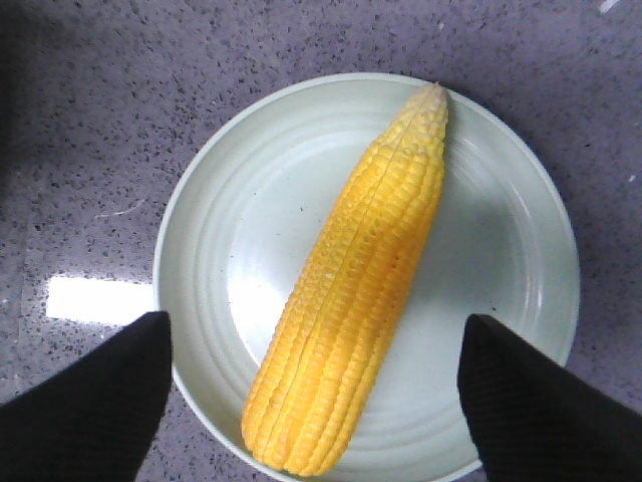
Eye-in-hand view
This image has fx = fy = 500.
gripper axis vs the corn: inside 2 cm? -> no
Measured only along the gripper's pointing direction, how far away from the fingertips is the corn? -> approximately 8.4 cm
How deep is the white plate relative to the fingertips, in the gripper's pointing direction? -> approximately 13.9 cm
